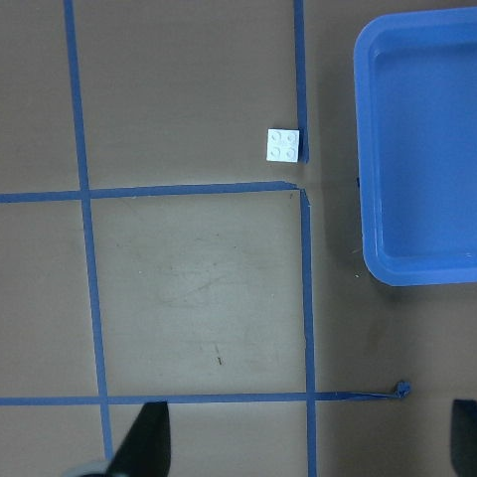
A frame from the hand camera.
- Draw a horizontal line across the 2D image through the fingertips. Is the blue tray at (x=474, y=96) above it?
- Yes
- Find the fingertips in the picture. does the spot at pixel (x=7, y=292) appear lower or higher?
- Higher
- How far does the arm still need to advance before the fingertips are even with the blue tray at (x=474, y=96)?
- 0.337 m
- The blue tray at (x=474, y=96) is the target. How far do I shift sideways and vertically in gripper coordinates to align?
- Right by 0.188 m and up by 0.169 m
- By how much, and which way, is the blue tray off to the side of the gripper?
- Right by 0.188 m
